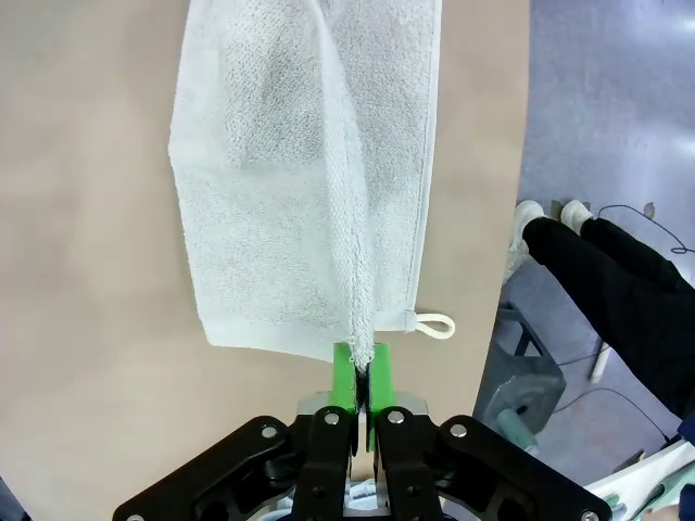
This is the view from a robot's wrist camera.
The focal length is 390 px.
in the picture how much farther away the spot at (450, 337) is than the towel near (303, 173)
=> 7.5 cm
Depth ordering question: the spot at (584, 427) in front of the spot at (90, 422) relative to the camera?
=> nope
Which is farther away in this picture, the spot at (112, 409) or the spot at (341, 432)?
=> the spot at (112, 409)
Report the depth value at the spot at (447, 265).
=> 29.4 cm
